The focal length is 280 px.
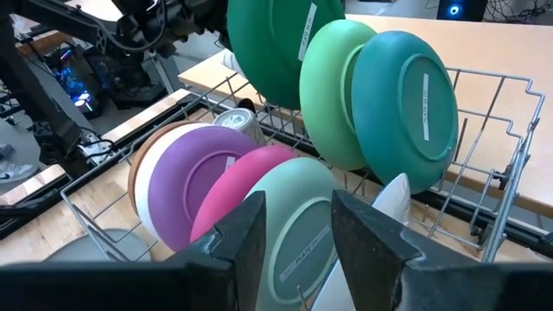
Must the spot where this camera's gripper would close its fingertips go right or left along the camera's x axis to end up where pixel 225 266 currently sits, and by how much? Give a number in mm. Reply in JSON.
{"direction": "left", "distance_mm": 20}

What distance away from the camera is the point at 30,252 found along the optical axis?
578mm

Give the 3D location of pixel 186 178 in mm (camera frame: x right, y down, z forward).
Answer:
(-119, 30, 365)

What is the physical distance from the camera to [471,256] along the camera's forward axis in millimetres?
399

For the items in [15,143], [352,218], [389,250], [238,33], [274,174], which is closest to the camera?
[389,250]

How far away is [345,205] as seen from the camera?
0.091m

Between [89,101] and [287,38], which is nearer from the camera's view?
[287,38]

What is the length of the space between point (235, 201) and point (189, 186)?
0.364 feet

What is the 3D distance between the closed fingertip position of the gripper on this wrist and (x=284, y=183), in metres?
0.170

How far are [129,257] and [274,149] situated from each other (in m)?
0.387

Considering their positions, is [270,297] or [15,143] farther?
[15,143]

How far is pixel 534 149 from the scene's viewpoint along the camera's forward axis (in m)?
0.508

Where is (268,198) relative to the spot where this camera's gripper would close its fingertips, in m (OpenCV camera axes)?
(-0.020, 0.022, 0.160)

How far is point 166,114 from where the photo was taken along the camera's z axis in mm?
866

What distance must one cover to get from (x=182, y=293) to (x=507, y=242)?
1.695 feet

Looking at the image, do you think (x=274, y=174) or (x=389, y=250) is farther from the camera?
(x=274, y=174)

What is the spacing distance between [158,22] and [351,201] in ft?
1.548

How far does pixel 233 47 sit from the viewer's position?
16.14 inches

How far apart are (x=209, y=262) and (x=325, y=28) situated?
0.427m

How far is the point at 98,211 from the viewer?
2.056 feet

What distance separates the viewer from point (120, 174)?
71.0cm

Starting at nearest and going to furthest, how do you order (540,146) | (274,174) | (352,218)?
1. (352,218)
2. (274,174)
3. (540,146)

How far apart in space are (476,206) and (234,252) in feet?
1.600

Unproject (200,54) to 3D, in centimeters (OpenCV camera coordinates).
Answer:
(-82.7, -107.6, 301.0)

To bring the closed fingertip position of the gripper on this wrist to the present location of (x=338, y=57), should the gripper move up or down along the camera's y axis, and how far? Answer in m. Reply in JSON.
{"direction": "up", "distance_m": 0.159}

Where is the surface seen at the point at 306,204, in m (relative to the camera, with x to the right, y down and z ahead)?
(0.029, 0.051, 0.294)

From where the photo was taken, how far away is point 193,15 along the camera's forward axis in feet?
1.351
